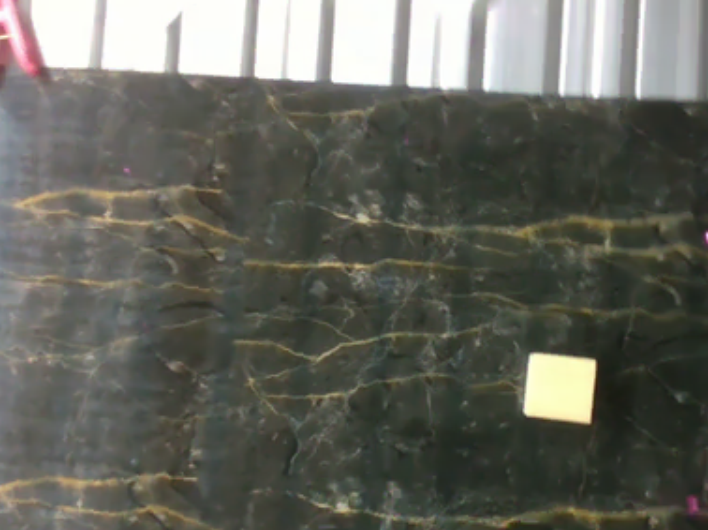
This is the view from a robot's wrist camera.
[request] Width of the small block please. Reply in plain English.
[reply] roughly 3.2 cm
